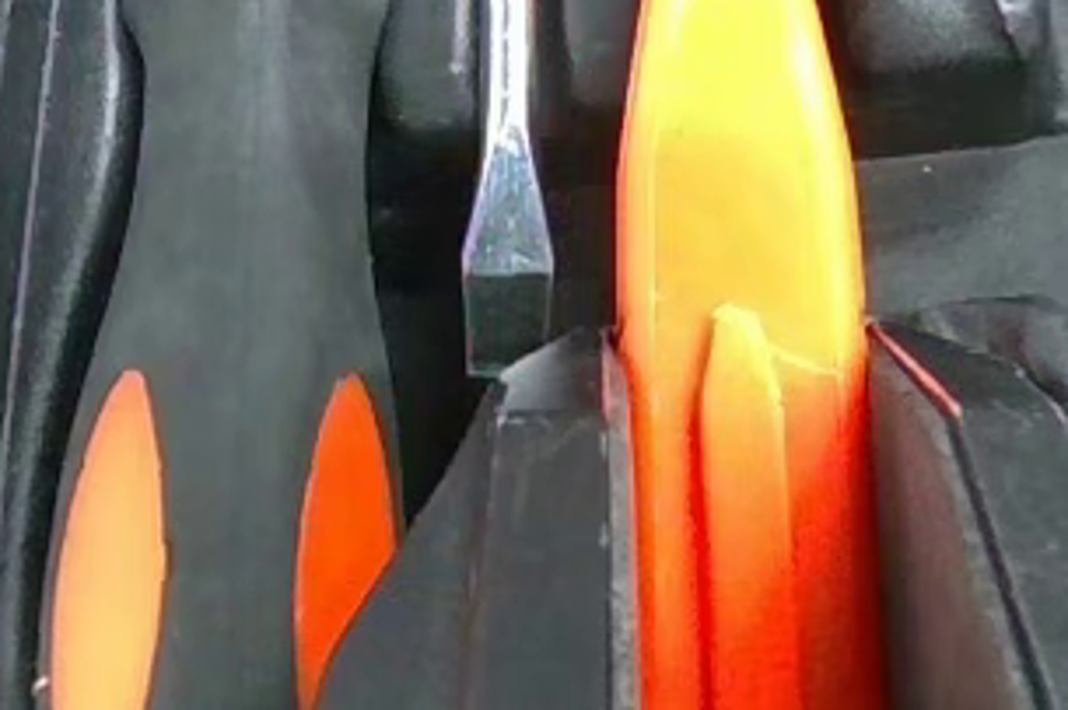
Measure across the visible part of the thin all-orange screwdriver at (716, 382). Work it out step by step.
True size ≈ 1.5 cm
Endpoints: (629, 385), (867, 378)
Apparent size = √((867 - 629)² + (385 - 378)²) = 238 px
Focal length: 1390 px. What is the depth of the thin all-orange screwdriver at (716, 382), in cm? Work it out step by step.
Depth = focal length × true size / apparent size = 1390 × 1.5 / 238 = 8.8 cm
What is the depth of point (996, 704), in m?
0.06
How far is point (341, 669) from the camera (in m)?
0.07
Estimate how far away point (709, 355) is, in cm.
8.9
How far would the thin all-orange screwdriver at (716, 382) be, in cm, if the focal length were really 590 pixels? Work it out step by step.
Depth = focal length × true size / apparent size = 590 × 1.5 / 238 = 3.7 cm
